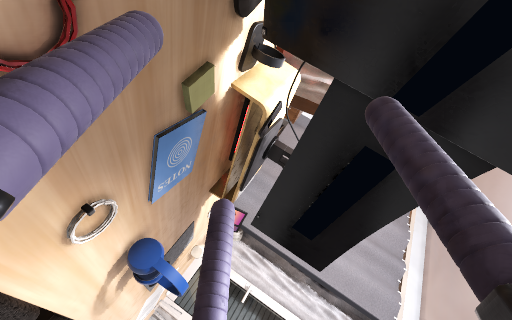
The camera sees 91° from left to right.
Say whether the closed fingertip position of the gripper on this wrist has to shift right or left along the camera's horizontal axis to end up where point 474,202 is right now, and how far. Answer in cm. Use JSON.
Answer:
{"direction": "right", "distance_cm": 6.4}

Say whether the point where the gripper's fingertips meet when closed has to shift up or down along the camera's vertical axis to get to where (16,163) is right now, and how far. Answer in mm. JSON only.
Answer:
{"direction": "down", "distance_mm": 19}

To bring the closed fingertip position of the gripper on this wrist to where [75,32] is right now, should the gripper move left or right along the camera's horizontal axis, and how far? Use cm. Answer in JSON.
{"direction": "left", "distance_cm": 16.5}

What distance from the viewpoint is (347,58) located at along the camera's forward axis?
0.445 meters

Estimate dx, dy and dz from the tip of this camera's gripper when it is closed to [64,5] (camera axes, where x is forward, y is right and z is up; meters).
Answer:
(0.075, -0.162, 0.114)

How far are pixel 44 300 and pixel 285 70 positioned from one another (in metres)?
0.764

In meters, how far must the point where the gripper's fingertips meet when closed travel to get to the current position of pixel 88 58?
0.088

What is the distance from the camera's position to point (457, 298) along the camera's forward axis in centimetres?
173.3

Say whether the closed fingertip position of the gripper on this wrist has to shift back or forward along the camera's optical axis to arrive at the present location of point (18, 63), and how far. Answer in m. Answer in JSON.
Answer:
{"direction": "forward", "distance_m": 0.070}

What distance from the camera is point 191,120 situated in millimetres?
537

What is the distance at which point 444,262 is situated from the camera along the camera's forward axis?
2.031 metres

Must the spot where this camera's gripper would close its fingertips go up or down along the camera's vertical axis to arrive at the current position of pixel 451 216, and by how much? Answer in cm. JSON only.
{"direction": "down", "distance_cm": 3.4}

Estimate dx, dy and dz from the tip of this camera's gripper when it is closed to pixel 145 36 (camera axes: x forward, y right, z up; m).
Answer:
(-0.053, -0.037, 0.025)

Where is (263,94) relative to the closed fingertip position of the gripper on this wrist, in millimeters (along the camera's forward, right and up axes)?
(512, 21, 152)

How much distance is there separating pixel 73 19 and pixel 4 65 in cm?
6.7

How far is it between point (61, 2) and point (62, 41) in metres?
0.033

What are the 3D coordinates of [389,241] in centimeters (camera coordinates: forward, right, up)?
(218.6, 116.4, -71.0)

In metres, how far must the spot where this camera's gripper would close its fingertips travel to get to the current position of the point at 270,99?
0.534

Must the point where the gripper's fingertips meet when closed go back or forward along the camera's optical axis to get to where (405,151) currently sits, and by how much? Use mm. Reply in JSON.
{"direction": "back", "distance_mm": 45}

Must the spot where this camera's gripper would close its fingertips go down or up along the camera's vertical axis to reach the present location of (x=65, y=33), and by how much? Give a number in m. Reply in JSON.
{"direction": "up", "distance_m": 0.097}
